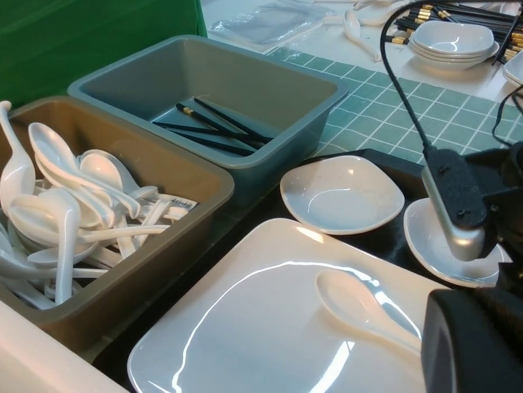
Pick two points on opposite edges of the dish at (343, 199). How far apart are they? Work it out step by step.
Actual span ≈ 12.6 cm
Edge pixels: (288, 210), (394, 182)
Span in the image = sqrt((394 - 288)^2 + (210 - 182)^2) = 110 px
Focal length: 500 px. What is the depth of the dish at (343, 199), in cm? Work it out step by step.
Distance from the camera = focal length * actual span / span in the image = 500 * 12.6 / 110 = 57.3 cm
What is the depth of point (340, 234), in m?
0.508
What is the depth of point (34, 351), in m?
0.278
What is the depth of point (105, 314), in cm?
41.1
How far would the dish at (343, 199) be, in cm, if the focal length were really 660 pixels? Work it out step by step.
Distance from the camera = focal length * actual span / span in the image = 660 * 12.6 / 110 = 75.6 cm
